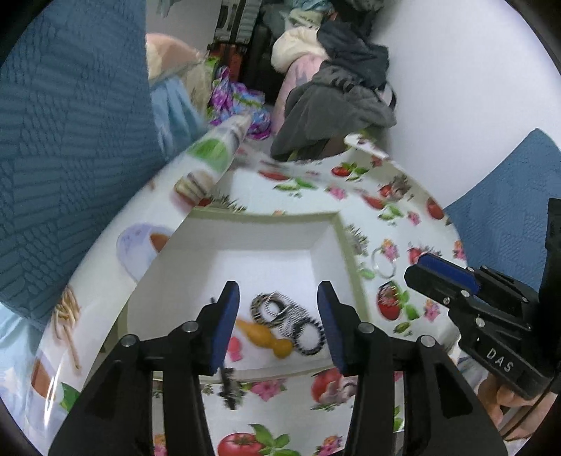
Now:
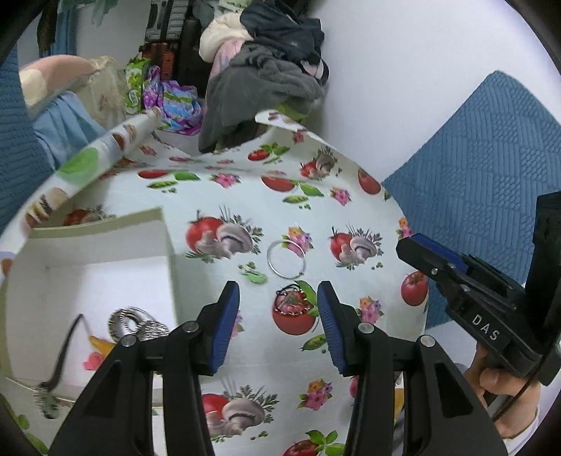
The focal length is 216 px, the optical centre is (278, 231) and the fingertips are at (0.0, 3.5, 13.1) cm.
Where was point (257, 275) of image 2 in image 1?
[368, 273]
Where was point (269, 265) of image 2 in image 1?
[374, 266]
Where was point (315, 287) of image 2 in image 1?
[401, 287]
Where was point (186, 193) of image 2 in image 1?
[308, 199]
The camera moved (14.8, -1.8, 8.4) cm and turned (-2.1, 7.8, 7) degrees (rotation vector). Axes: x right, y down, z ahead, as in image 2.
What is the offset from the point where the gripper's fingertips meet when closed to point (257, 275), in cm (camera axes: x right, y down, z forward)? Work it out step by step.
Match in image 1: (368, 273)
Lens distortion: too large to triangulate
Estimated depth ~ 30.0 cm
Right of the camera = (x - centre x) * depth / focal length = (257 - 278) * 30.0 / 216 = -2.9 cm
Down from the camera = (y - centre y) * depth / focal length = (275 - 231) * 30.0 / 216 = 6.1 cm
From the fingertips = (right, down, depth) - fingertips = (-2.9, 6.1, 30.0) - (0.0, 3.5, 13.1) = (-2.9, 2.6, 16.9) cm
Between the fingers? no
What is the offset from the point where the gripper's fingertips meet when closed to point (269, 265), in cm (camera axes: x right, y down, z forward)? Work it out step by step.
Match in image 1: (374, 266)
Lens distortion: too large to triangulate
Estimated depth ~ 31.7 cm
Right of the camera = (x - centre x) * depth / focal length = (269 - 278) * 31.7 / 216 = -1.3 cm
Down from the camera = (y - centre y) * depth / focal length = (265 - 231) * 31.7 / 216 = 5.0 cm
From the fingertips = (right, down, depth) - fingertips = (-1.3, 5.0, 31.7) - (0.0, 3.5, 13.1) = (-1.3, 1.5, 18.6) cm
Between the fingers? no
